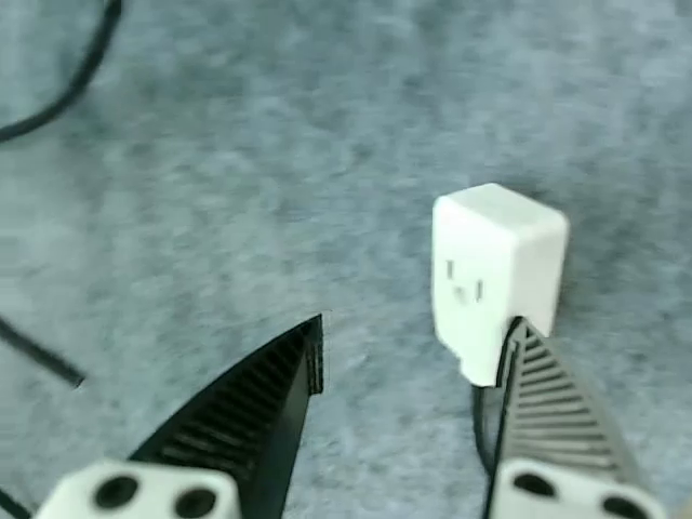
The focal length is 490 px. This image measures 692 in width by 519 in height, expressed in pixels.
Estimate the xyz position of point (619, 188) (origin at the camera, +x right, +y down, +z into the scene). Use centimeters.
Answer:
(7.5, -2.0, 13.5)

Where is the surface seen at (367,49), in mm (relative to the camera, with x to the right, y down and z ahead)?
(5, -53, 124)

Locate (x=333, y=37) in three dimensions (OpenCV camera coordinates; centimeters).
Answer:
(-0.3, -5.6, 12.4)

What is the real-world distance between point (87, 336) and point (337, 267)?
9.0 cm

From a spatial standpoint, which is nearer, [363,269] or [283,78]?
[283,78]

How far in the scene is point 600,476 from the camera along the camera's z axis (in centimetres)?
7.7

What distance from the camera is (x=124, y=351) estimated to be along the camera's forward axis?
0.552ft

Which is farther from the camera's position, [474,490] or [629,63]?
[474,490]

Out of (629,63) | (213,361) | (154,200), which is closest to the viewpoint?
(629,63)

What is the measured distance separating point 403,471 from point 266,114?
13.5cm

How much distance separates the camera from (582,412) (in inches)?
3.58

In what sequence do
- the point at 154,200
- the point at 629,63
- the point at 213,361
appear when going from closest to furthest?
the point at 629,63 → the point at 154,200 → the point at 213,361

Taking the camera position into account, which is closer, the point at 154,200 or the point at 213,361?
the point at 154,200

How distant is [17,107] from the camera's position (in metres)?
0.136

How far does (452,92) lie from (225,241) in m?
0.078

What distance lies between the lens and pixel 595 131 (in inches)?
5.10

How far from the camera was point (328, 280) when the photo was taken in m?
0.152

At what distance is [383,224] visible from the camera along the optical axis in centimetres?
14.4

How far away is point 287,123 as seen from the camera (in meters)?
0.133

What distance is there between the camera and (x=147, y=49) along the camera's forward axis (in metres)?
0.128

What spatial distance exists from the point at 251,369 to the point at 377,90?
7.7 centimetres

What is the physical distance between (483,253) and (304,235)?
5.3 centimetres
